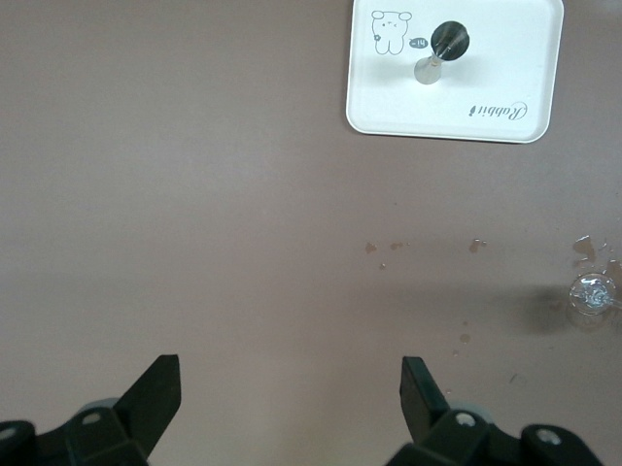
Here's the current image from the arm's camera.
> What's the camera's distance to the cream tray at <505, 57>? Report lengths in centimeters. Just the number.
56.5
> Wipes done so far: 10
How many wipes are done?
10 wipes
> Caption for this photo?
Robot gripper above a spotted tabletop
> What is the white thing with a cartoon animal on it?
A rectangular tray
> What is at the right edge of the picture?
It's a small, clear, shiny object that looks like glass or plastic, with droplets around it.
